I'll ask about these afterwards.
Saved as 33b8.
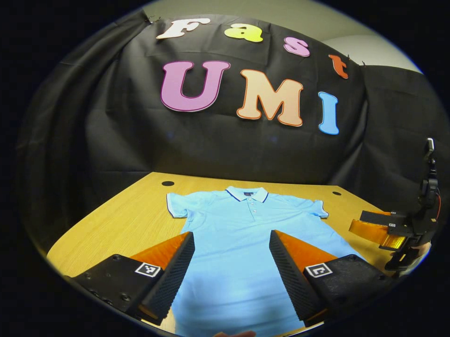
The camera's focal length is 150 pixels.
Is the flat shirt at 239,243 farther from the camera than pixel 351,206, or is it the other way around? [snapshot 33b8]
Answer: I think pixel 351,206.
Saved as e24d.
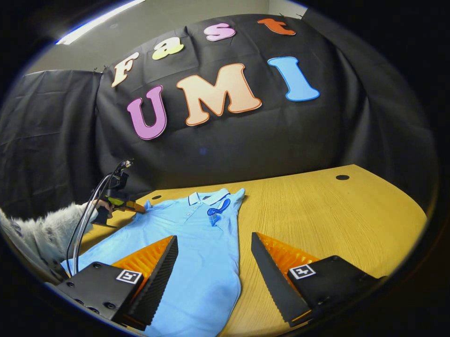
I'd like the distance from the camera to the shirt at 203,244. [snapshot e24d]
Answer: It's about 28.4 cm away.
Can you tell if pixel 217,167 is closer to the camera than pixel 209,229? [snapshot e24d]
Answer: No.
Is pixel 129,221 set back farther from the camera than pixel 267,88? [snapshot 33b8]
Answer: No.
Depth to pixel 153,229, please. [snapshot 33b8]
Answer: 26.8 cm, roughly.
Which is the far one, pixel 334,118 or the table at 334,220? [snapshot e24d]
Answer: My answer is pixel 334,118.
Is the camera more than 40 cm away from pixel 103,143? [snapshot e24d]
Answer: Yes.
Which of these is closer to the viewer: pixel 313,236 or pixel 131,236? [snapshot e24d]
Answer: Pixel 313,236.
